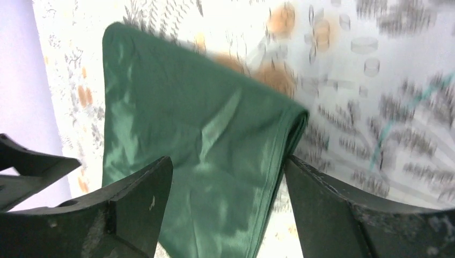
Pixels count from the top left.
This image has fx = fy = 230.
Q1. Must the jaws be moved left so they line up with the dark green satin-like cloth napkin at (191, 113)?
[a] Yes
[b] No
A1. a

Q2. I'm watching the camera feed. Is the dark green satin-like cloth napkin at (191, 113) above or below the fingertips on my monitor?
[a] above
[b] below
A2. a

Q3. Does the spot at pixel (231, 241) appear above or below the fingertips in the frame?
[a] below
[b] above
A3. a

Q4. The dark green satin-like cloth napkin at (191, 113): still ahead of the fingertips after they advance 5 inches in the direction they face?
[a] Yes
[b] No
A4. b

